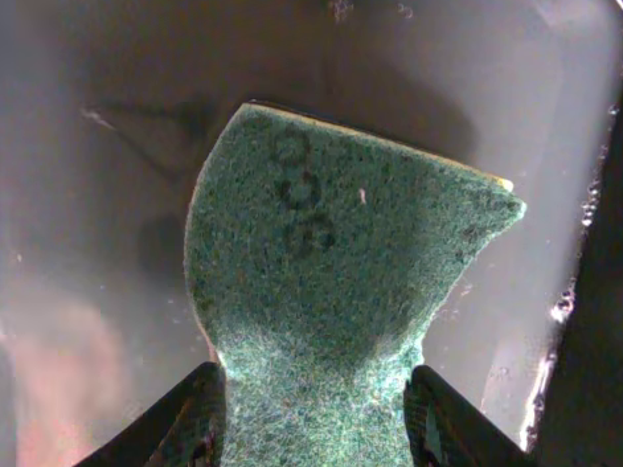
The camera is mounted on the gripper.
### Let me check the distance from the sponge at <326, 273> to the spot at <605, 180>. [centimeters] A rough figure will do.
9 centimeters

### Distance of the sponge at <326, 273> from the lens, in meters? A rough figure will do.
0.10 meters

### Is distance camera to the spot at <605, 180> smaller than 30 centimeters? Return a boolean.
true

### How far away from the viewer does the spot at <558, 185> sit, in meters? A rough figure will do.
0.12 meters

